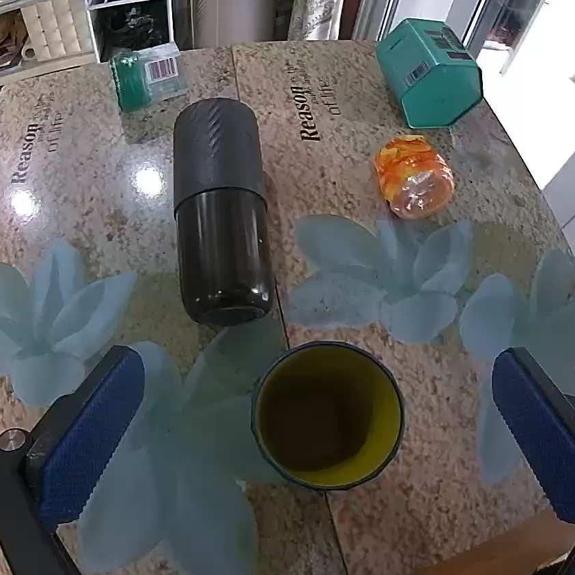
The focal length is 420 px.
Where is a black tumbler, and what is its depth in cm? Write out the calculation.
Pixel: (221, 214)
Edges: (174, 216), (266, 208)
Size in pixels = √((266 − 174)² + (216 − 208)²) = 92 px
Actual size ≈ 7.0 cm
Distance from the camera = focal length × actual size / size in pixels = 420 × 7.0 / 92 = 32.0 cm
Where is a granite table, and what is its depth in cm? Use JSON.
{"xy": [470, 391], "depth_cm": 32.0}
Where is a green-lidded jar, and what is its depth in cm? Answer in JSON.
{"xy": [145, 76], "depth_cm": 38.0}
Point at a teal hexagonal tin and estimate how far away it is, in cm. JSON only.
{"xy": [429, 73], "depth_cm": 39.2}
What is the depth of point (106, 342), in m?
0.29
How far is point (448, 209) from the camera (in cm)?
41.6
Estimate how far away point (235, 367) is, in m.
0.30
